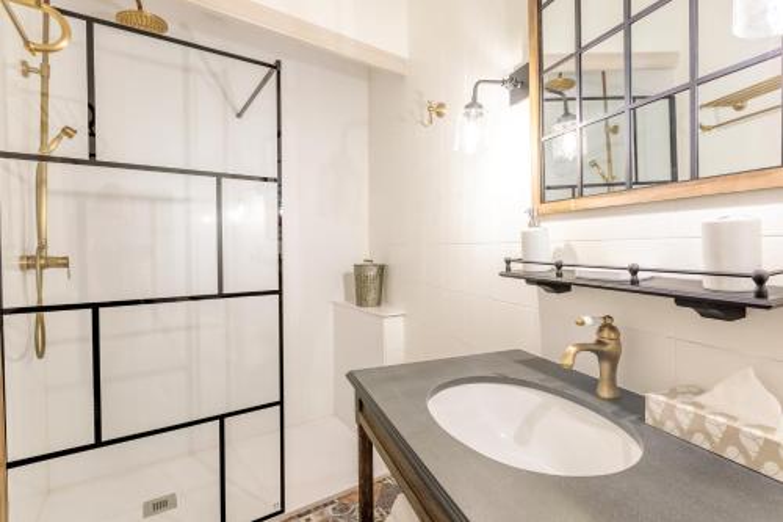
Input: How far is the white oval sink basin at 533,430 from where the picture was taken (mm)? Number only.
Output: 862
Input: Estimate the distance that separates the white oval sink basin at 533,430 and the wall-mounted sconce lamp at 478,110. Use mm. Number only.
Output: 762
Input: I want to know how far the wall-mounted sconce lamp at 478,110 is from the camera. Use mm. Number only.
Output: 1151
